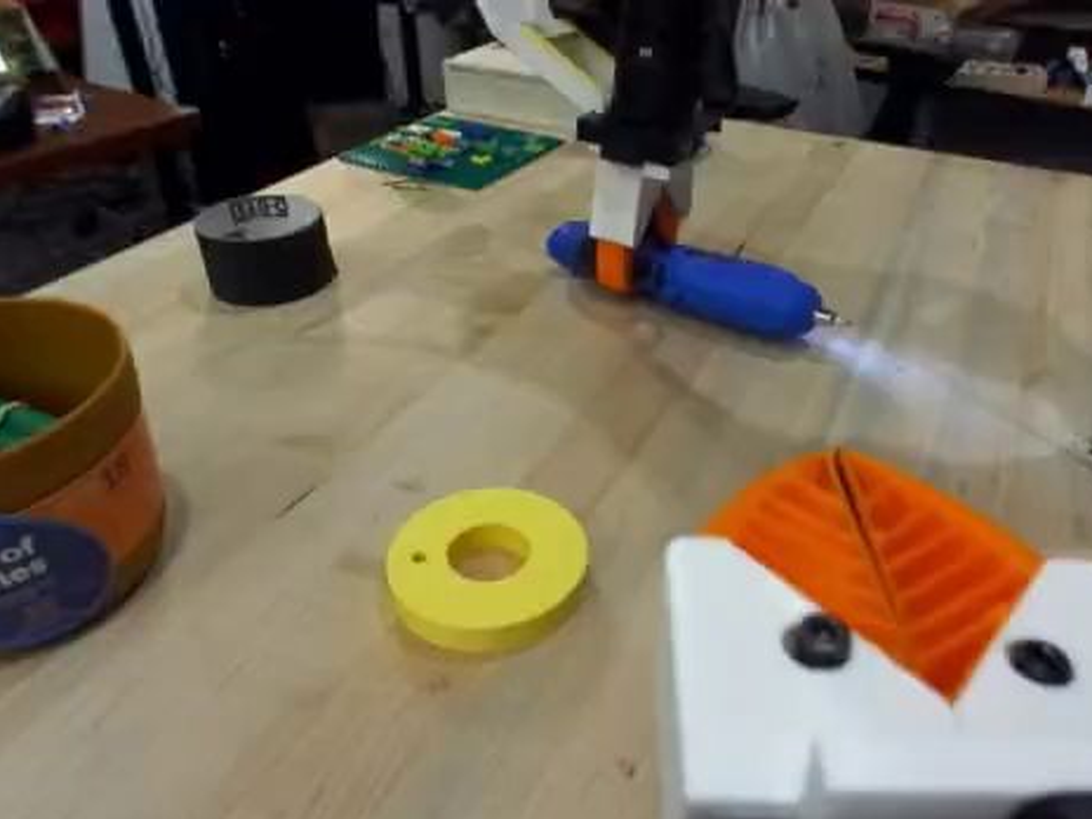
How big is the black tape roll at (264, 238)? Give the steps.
Real span ≈ 8.2 cm
Edges: (205, 264), (326, 234)
Span in the image = √((326 - 205)² + (264 - 234)²) = 125 px
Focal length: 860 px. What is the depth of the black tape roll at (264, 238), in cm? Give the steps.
Depth = focal length × real span / span in the image = 860 × 8.2 / 125 = 56.4 cm
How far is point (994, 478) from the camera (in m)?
0.46
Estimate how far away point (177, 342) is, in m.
0.55
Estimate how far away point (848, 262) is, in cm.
67.3
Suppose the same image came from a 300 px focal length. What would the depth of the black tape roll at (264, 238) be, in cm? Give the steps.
Depth = focal length × real span / span in the image = 300 × 8.2 / 125 = 19.7 cm
